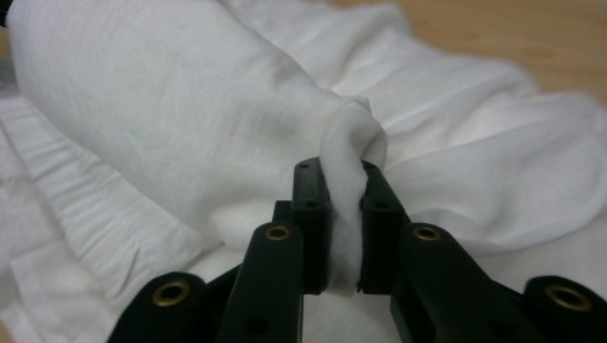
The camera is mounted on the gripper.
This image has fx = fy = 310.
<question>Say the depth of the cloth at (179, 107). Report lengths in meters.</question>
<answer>0.140 m.</answer>
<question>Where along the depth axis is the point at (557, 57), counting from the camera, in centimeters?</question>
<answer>20.8 cm.</answer>
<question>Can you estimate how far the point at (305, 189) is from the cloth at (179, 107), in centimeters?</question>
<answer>8.4 cm.</answer>
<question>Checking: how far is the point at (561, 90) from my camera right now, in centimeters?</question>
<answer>19.0 cm.</answer>
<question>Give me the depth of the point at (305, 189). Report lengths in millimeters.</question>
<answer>87 mm.</answer>
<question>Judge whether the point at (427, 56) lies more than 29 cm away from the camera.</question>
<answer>No.</answer>
